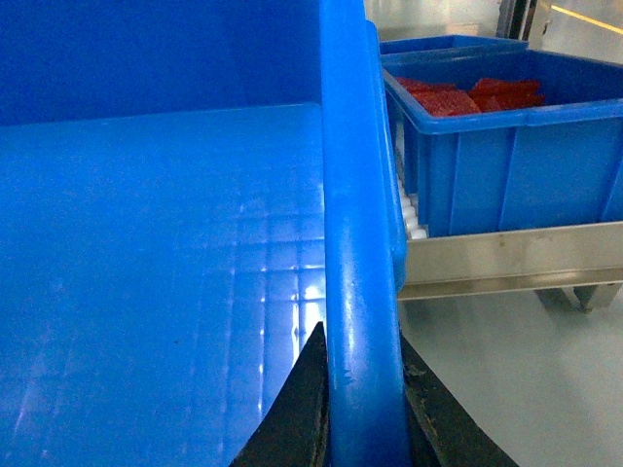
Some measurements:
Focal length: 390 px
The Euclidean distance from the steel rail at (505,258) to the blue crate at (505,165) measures 138 millimetres.
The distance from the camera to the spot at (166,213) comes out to 288 millimetres.
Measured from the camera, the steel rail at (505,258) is 541 millimetres away.
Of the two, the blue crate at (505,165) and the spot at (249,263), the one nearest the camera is the spot at (249,263).
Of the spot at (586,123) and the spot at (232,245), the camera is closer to the spot at (232,245).
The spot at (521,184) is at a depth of 490 millimetres.
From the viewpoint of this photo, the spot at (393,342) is 79 millimetres away.
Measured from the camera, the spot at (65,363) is 245 millimetres away.
